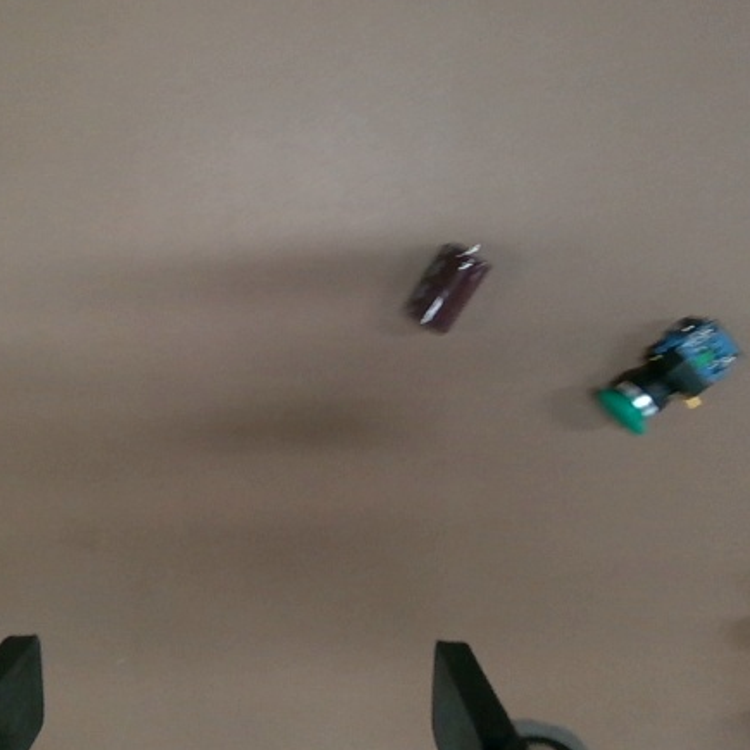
The dark cylindrical capacitor at pixel (457, 271) within 20 in of the fingers' ends? Write 1 for yes and 0 for no.
1
